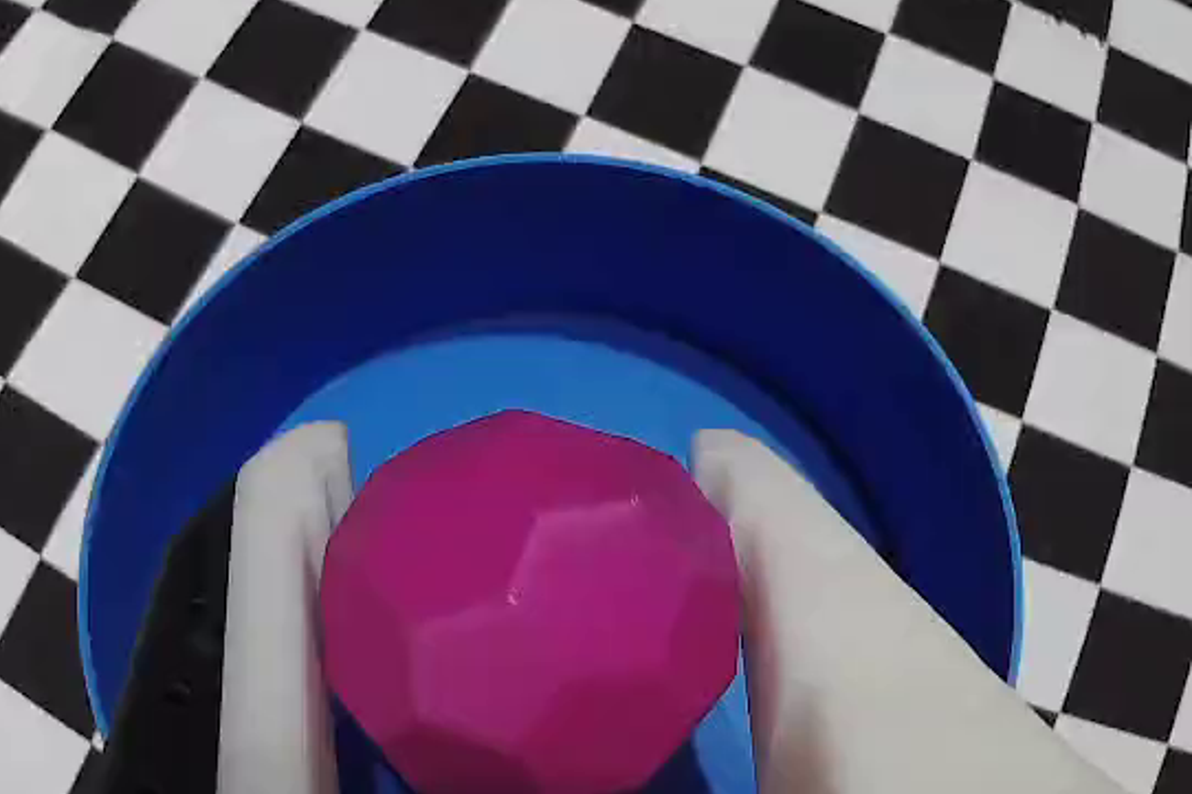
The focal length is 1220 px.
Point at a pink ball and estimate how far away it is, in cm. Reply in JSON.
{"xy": [528, 572], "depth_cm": 8.2}
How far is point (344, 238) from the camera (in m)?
0.141
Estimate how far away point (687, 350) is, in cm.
17.0
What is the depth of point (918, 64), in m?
0.196
